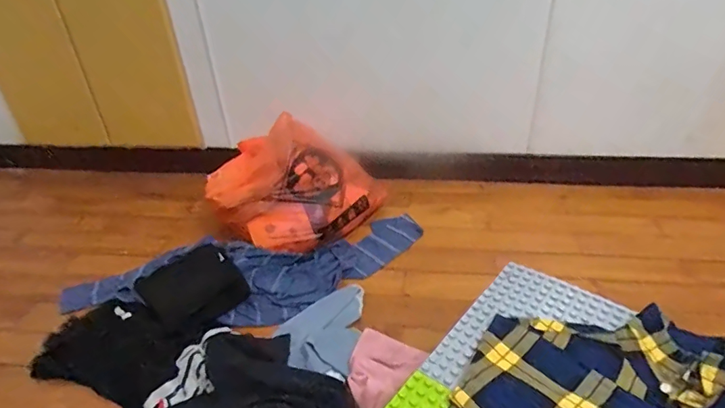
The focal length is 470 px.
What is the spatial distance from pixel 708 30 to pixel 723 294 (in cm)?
76.0

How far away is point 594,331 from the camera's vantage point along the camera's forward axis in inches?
23.62

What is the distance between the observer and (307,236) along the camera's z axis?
114.6 centimetres

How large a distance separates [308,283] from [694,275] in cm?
87.0

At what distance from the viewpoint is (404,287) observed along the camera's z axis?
1.128 m

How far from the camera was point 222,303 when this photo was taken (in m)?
1.104

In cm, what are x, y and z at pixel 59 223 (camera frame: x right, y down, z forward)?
(-87.0, 5.5, 136.2)

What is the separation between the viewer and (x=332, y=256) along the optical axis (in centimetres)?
117.6

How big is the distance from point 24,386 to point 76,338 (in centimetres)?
14.9

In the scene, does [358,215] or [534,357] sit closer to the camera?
[534,357]

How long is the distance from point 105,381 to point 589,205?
130.3 cm

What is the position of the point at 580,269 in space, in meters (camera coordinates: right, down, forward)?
(0.518, 0.156, 1.127)

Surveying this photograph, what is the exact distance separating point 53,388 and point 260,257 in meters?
0.476

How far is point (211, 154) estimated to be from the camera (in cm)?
146.4

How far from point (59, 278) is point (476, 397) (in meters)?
1.211

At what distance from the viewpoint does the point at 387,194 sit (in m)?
1.349

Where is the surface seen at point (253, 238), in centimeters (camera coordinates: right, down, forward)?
(-26.0, 8.3, 113.8)

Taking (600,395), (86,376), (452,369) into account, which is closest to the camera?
(600,395)

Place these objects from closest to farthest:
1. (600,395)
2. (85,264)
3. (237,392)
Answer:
(600,395) < (237,392) < (85,264)

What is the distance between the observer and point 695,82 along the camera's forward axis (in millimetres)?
1391

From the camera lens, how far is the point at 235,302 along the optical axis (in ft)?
3.604

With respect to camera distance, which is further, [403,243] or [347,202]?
[403,243]
